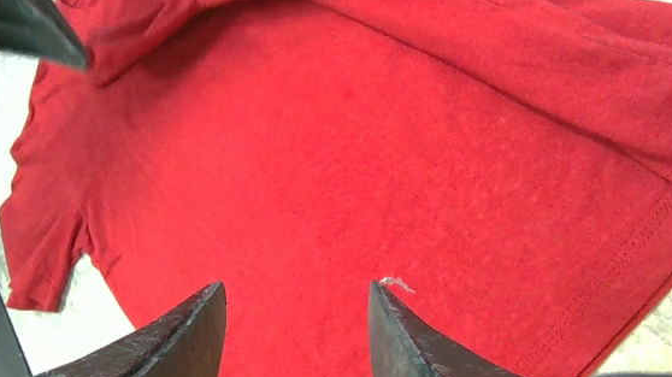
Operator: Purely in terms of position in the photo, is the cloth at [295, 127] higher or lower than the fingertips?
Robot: Higher
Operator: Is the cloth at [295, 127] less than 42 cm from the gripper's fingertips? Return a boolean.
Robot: True
